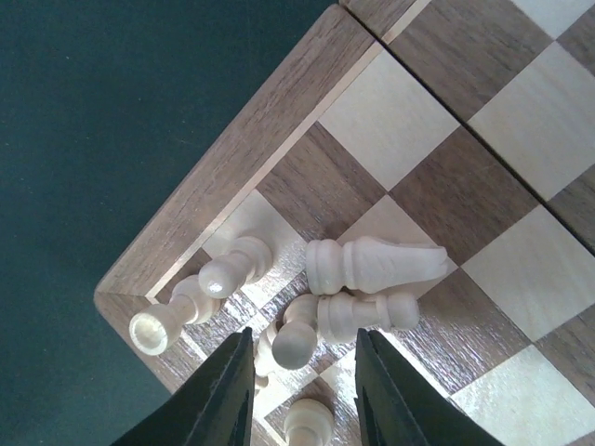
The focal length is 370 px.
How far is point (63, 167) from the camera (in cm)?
17.1
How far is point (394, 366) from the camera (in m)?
0.070
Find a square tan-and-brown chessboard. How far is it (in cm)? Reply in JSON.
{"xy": [447, 137], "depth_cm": 10.3}
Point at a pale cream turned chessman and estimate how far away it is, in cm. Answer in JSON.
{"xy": [370, 265], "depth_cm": 10.0}
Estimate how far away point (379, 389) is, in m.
0.071
